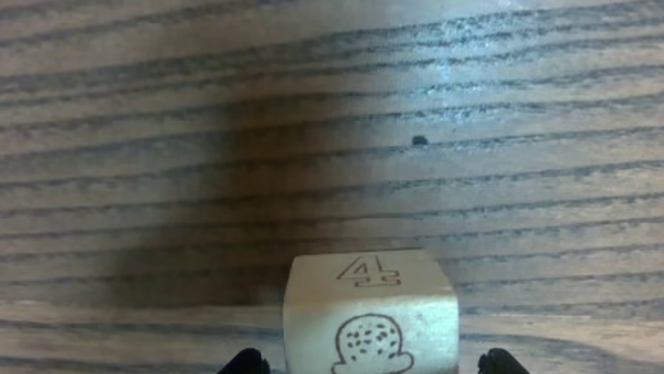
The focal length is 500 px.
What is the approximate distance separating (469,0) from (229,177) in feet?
0.21

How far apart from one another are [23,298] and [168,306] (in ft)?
0.10

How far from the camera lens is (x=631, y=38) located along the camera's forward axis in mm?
104

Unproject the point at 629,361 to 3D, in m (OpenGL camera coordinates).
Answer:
(0.074, -0.043, -0.116)

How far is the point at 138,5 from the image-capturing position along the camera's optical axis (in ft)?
0.34

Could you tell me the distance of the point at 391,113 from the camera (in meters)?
0.11

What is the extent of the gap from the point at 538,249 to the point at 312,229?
5.2 centimetres

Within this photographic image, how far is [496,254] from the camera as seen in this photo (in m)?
0.11

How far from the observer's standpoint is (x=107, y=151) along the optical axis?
10.9cm

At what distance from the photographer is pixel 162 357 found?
0.12m

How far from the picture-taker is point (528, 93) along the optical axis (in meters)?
0.11

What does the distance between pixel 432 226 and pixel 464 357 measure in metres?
0.03

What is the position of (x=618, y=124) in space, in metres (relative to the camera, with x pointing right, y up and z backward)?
(0.064, 0.014, -0.107)

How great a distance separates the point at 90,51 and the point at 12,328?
0.213 feet

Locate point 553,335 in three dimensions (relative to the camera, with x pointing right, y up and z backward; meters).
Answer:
(0.053, -0.036, -0.115)

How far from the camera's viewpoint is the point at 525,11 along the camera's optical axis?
0.10 m

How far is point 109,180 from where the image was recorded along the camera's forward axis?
11.0 cm

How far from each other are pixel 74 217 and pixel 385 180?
0.07 metres
